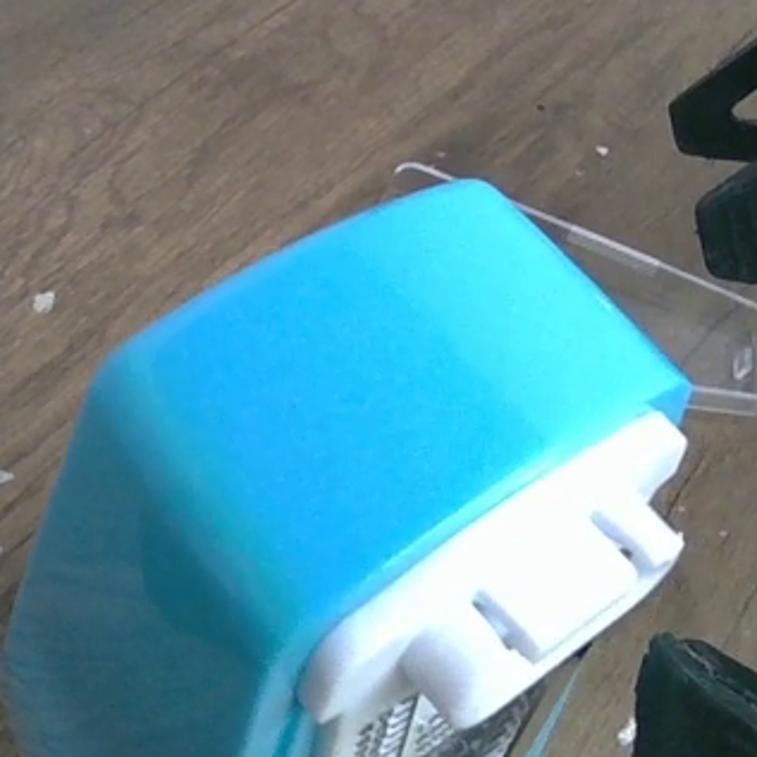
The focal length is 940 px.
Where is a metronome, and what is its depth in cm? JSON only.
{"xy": [328, 447], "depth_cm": 6.0}
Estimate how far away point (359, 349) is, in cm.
6.4
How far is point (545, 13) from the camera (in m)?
0.409
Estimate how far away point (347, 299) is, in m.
0.066
